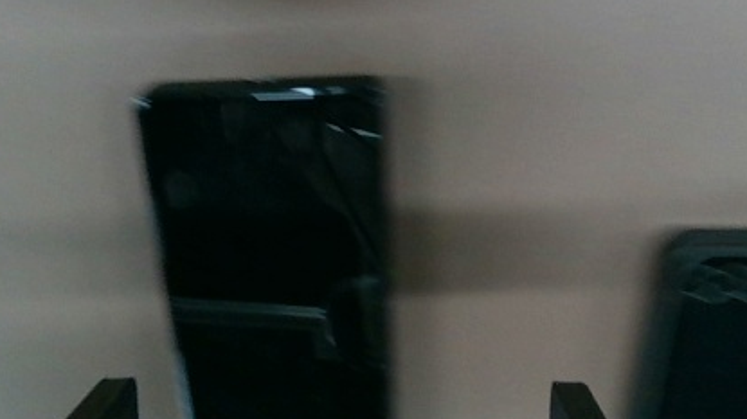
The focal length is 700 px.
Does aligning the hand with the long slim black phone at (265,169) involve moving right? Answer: no
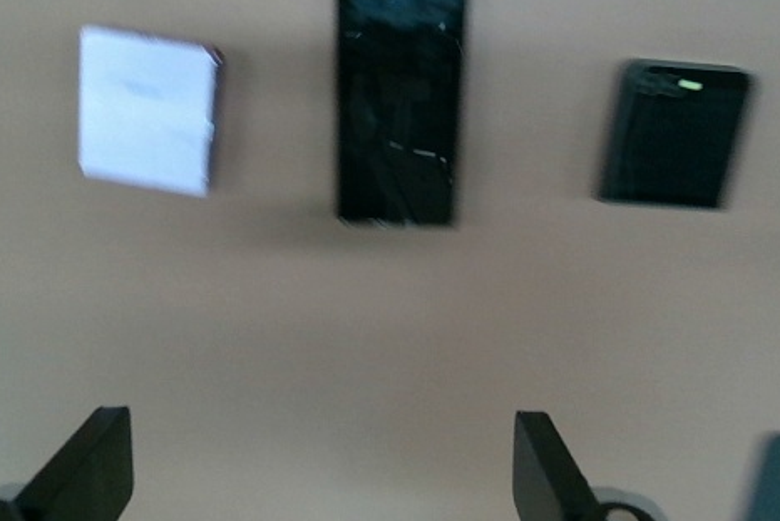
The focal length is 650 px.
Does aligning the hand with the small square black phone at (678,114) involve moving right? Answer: yes
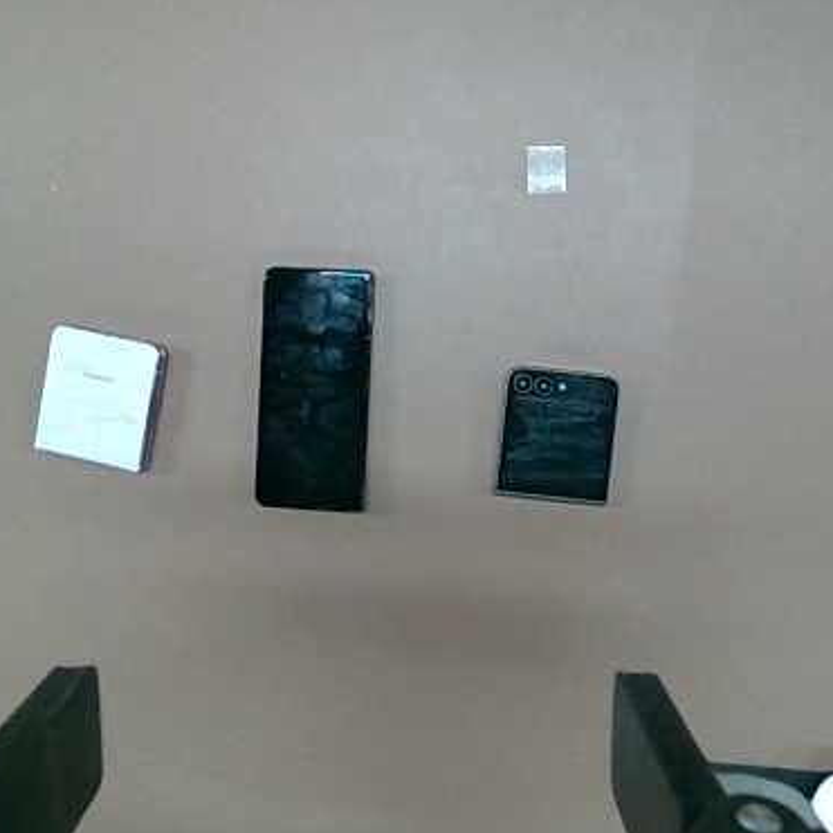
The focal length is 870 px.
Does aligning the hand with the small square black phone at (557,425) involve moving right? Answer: yes
